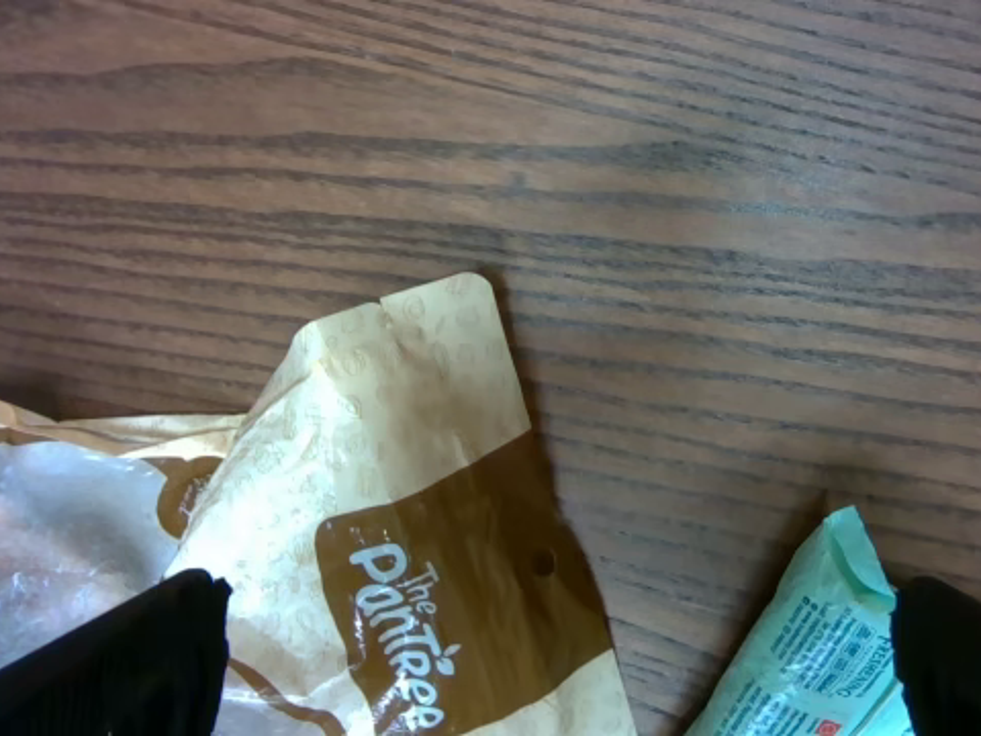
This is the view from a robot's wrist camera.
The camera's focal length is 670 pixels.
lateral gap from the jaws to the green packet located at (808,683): 2.2 inches to the right
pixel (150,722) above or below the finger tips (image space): below
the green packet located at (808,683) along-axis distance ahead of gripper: 1.6 inches
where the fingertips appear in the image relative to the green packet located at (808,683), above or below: above
